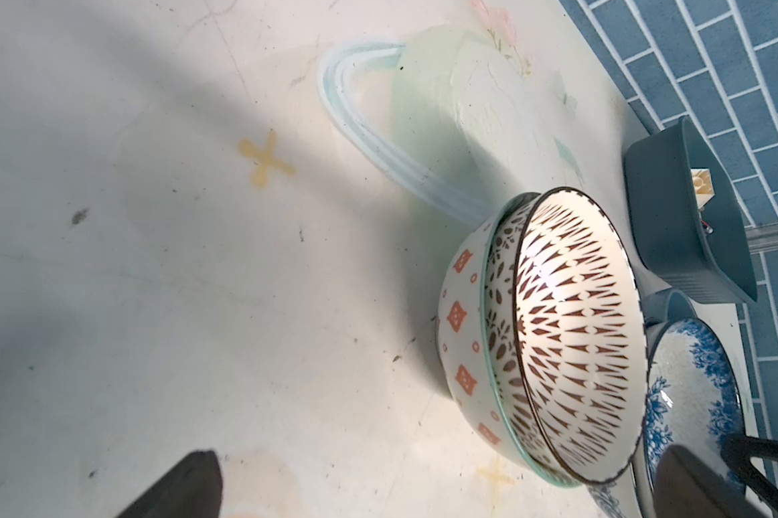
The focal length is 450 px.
What's the distance from my viewpoint to the patterned outer bowl @ (460, 326)? A rough figure will do. Don't use digits.

Seventeen centimetres

How far is the patterned outer bowl @ (460, 326) laterally from where the fingertips are? A rough figure will do. Don't use digits.

One centimetre right

